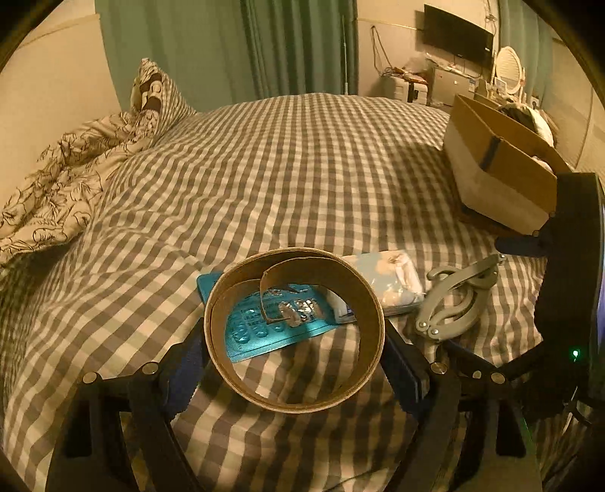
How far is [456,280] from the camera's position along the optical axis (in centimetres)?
16.7

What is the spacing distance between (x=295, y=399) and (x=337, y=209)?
185 mm

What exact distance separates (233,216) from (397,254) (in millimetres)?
164

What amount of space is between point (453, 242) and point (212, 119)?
0.521 metres

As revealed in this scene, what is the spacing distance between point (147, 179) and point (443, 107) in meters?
1.932

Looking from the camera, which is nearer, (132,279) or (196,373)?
(196,373)

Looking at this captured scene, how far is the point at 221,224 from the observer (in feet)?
0.744

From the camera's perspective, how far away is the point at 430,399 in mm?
59

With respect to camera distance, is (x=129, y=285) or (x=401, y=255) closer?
(x=129, y=285)

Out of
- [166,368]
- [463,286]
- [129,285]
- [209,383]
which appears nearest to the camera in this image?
[166,368]

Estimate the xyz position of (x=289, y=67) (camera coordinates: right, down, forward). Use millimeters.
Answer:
(-42, -1657, 1515)

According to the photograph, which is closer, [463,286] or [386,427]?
[386,427]

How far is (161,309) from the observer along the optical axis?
121mm

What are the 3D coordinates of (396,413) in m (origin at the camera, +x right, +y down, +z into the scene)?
(0.071, 0.106, 0.124)

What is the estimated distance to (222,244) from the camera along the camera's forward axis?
8.32 inches

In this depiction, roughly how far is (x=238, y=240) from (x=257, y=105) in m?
0.440

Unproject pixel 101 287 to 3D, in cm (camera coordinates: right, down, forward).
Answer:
(-13.3, 1.9, 12.0)

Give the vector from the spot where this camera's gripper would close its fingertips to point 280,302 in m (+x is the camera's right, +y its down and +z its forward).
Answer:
(-0.009, -0.004, 0.034)

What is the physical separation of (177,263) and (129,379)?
10.8cm

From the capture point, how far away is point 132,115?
35.9cm

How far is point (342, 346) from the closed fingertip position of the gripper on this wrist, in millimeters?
54

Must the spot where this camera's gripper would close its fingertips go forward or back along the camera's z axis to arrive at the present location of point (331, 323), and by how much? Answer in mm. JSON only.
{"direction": "forward", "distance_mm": 39}

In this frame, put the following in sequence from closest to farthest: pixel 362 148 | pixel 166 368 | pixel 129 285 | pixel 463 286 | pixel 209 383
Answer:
1. pixel 166 368
2. pixel 209 383
3. pixel 129 285
4. pixel 463 286
5. pixel 362 148

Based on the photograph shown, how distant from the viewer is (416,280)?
165 millimetres

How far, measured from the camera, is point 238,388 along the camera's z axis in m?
0.085

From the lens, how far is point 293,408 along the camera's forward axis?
80 millimetres

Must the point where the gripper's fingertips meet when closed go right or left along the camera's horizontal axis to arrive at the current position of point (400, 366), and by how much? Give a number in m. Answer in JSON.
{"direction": "right", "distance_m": 0.042}
